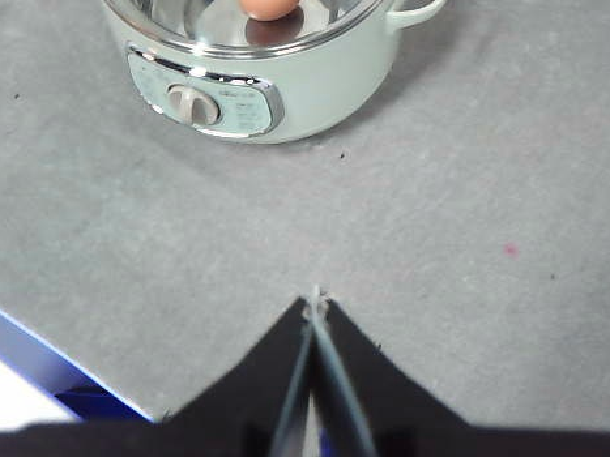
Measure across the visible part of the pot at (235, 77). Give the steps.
True size ~ 23.2 cm
Opposite edges: (107, 14), (435, 14)
Size in pixels = 435 - 107 = 328 px
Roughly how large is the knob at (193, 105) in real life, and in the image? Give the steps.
True size ~ 3.6 cm
Opposite edges: (170, 105), (217, 105)
Size in pixels = 217 - 170 = 47 px
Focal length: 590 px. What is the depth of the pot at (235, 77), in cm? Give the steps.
Distance = focal length * true size / size in pixels = 590 * 23.2 / 328 = 41.7 cm
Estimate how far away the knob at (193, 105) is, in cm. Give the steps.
Distance = focal length * true size / size in pixels = 590 * 3.6 / 47 = 45.2 cm
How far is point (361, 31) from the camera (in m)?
0.41
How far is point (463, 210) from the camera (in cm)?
48.6
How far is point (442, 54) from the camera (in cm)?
54.9
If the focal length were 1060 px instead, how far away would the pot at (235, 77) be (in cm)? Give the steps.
Distance = focal length * true size / size in pixels = 1060 * 23.2 / 328 = 75.0 cm
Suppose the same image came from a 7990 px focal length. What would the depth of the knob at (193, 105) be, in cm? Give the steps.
Distance = focal length * true size / size in pixels = 7990 * 3.6 / 47 = 612.0 cm
